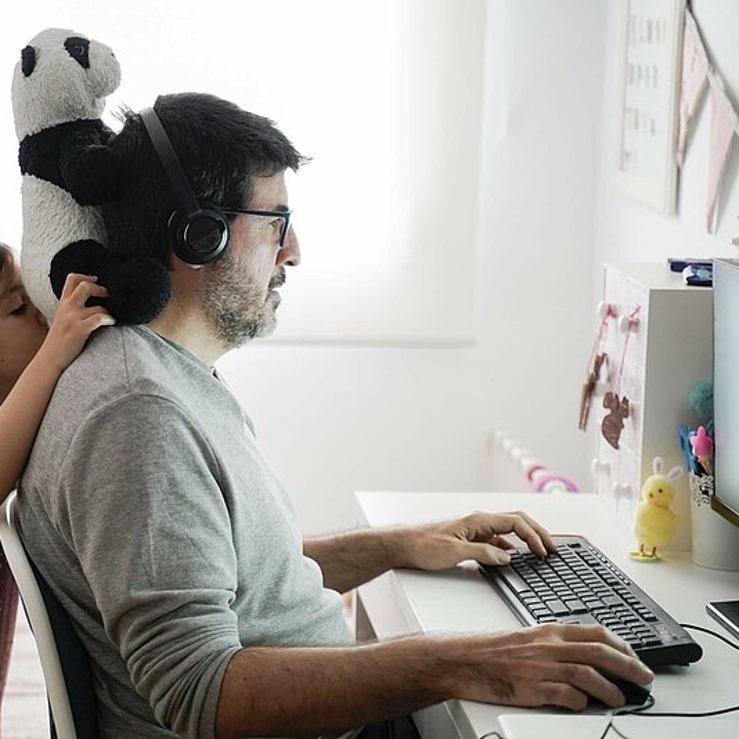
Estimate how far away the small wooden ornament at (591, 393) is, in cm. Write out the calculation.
Endpoints: (601, 352), (579, 429)
Physical size ~ 12.1 cm
Size in pixels = sqrt((601 - 579)**2 + (429 - 352)**2) = 80 px
Focal length ~ 1290 px
Distance = focal length * physical size / size in pixels = 1290 * 12.1 / 80 = 195.1 cm
